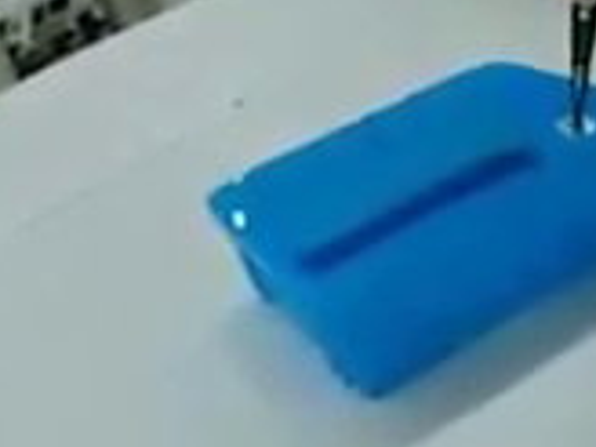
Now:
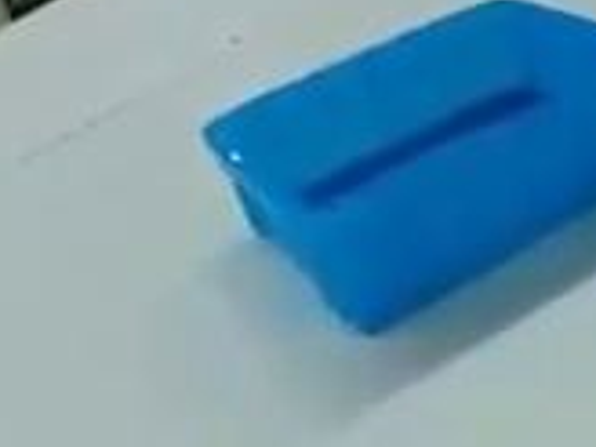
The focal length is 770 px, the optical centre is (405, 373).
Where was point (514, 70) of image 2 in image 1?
[510, 133]
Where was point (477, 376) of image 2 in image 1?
[479, 434]
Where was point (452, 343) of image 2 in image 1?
[454, 403]
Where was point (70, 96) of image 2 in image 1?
[77, 158]
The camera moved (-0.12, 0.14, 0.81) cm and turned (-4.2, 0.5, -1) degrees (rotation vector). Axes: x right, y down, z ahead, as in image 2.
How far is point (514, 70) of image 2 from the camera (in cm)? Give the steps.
Match in image 1: (510, 133)
Lens distortion: too large to triangulate
Estimated depth ~ 36.4 cm
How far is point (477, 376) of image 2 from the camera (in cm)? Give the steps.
Match in image 1: (479, 434)
Lens distortion: small
Corrected for the turn = (479, 434) rotated by (4.2, -0.5, 1) degrees = (471, 379)
Disparity in x = 471 - 477 = -6 px, too small to triangulate
Estimated depth ~ 24.9 cm
